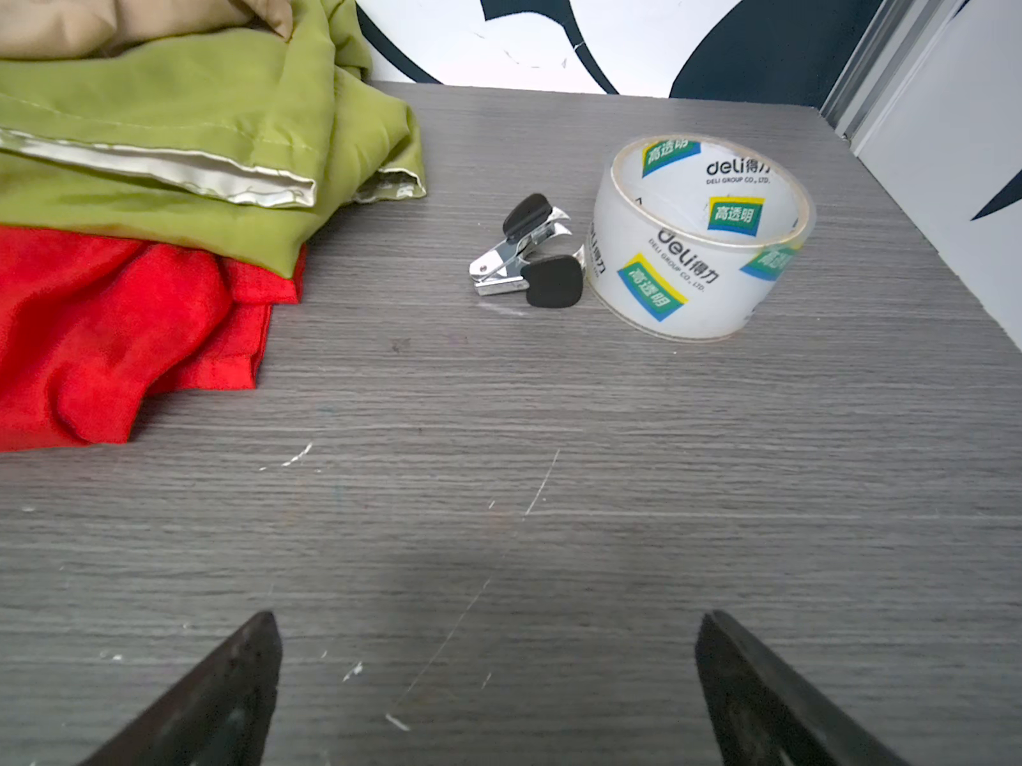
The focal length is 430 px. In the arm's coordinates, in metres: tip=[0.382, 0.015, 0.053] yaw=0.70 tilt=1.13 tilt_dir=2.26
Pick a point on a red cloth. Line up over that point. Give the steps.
Red cloth: pixel (58, 323)
Where the gripper would land: (489, 661)
Gap right in the picture: about -0.158 m
Gap up in the picture: about 0.098 m
Picture right, in the arm's axes = (cos(yaw), sin(yaw)) = (cos(0.70), sin(0.70)) = (0.765, 0.644)
Picture up, in the arm's axes = (-sin(yaw), cos(yaw)) = (-0.644, 0.765)
Move = gap right * picture right + gap up * picture up = -0.158 * (0.765, 0.644) + 0.098 * (-0.644, 0.765) = (-0.184, -0.027) m
Target = tip + move = (0.382, 0.015) + (-0.184, -0.027) = (0.198, -0.012) m
Length of the move = sqrt((-0.184)^2 + (-0.027)^2) = 0.186 m
Lined up already (within 0.02 m)? 0.186 >= 0.02, so no
